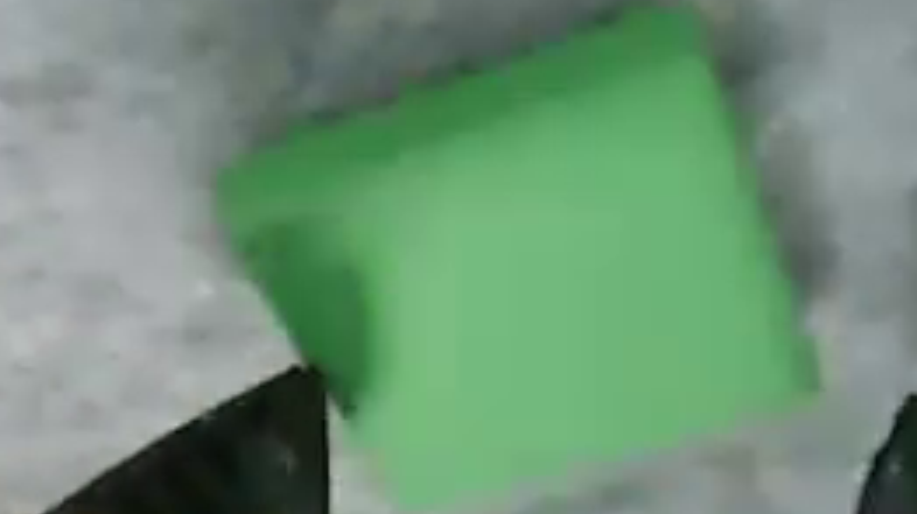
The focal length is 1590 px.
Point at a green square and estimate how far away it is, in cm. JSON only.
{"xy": [519, 257], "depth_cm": 11.6}
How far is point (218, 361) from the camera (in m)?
0.14
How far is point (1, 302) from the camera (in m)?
0.13
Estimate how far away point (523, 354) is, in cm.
12.1
